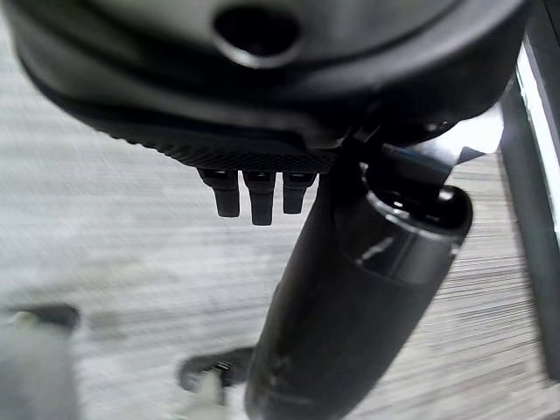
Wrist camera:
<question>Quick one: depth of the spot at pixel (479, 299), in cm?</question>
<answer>approx. 76.9 centimetres</answer>
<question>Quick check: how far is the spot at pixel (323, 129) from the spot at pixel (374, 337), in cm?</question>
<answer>approx. 5.5 centimetres</answer>
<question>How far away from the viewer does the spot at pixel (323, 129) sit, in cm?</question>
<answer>approx. 5.8 centimetres</answer>
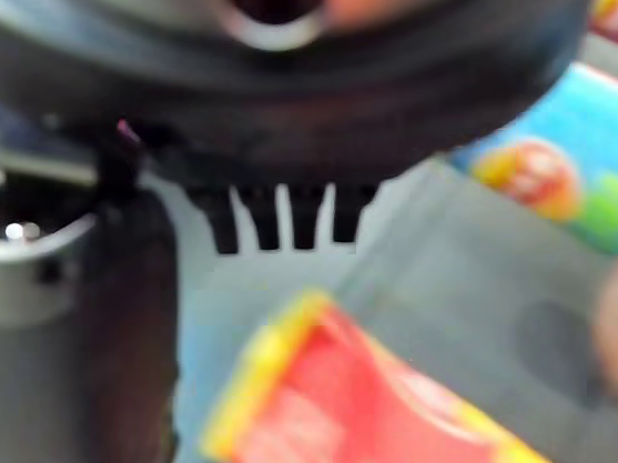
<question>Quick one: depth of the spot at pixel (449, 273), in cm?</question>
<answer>approx. 29.5 centimetres</answer>
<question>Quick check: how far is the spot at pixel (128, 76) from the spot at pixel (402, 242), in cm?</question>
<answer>approx. 29.0 centimetres</answer>
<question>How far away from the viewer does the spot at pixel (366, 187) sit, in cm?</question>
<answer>approx. 9.0 centimetres</answer>
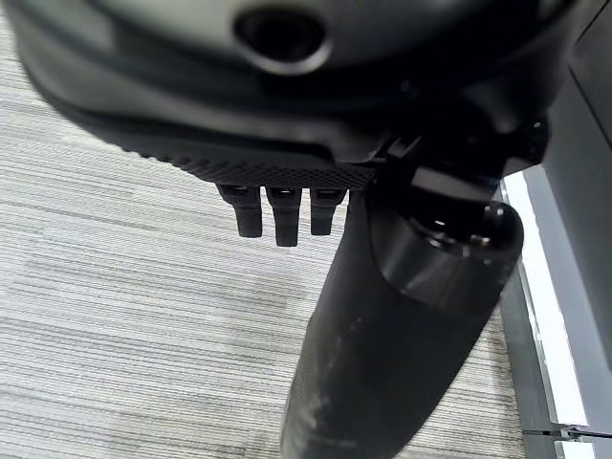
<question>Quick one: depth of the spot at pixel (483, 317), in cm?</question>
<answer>approx. 6.5 centimetres</answer>
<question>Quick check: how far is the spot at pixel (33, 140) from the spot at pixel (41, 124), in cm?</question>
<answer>approx. 4.9 centimetres</answer>
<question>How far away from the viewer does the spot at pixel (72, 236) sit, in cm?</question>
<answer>approx. 54.4 centimetres</answer>
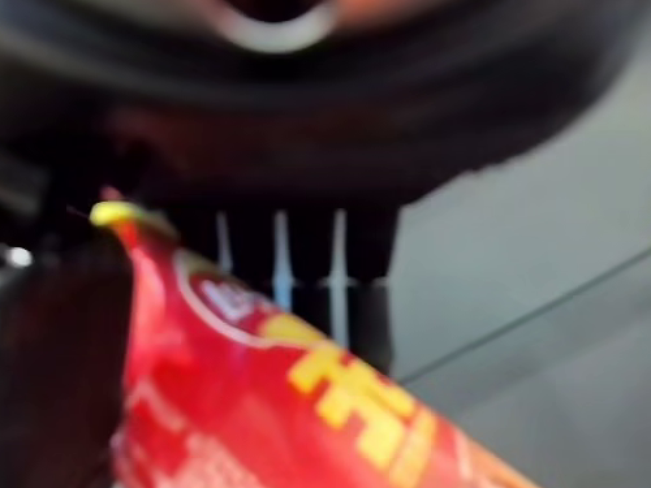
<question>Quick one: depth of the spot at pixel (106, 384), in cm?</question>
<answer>approx. 6.5 centimetres</answer>
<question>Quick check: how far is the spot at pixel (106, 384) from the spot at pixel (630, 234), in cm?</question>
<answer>approx. 34.7 centimetres</answer>
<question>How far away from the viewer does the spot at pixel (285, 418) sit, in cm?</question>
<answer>approx. 7.0 centimetres</answer>
